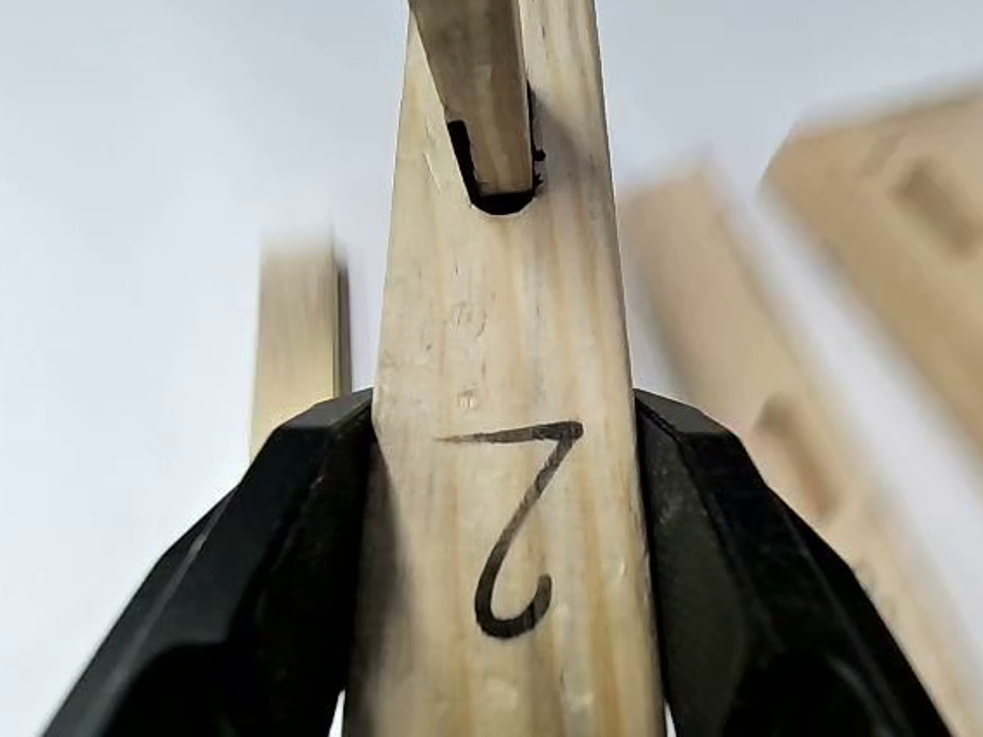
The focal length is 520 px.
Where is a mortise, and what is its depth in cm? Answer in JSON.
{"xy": [924, 195], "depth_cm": 20.2}
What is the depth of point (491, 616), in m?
0.069
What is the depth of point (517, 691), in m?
0.066
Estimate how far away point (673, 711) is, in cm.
6.7
